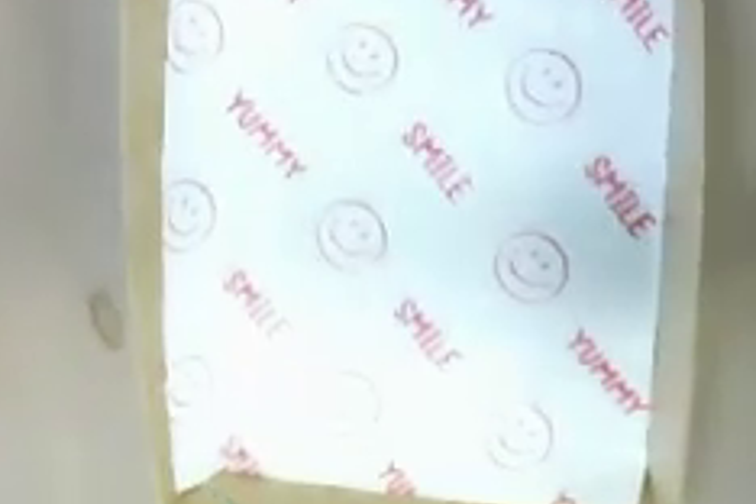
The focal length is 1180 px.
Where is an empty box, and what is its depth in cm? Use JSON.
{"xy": [402, 227], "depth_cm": 28.5}
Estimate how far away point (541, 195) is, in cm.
27.8
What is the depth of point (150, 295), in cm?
28.4
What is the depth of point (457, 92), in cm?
27.5
